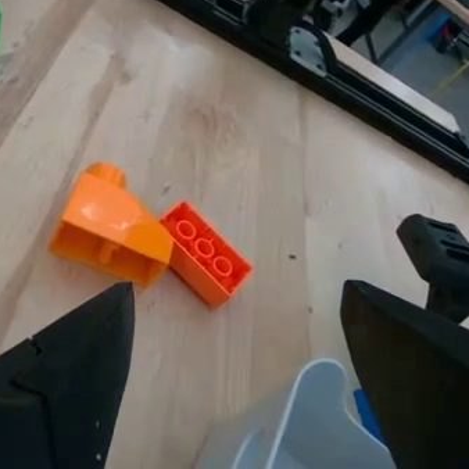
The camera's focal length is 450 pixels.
Starting at the orange brick at 111,233 in the picture, which direction, left or right, leads horizontally to the red brick at 206,253?
Answer:
Right.
To make the centring error on the orange brick at 111,233 worse, should the camera be rotated right or left?
Answer:
Right.
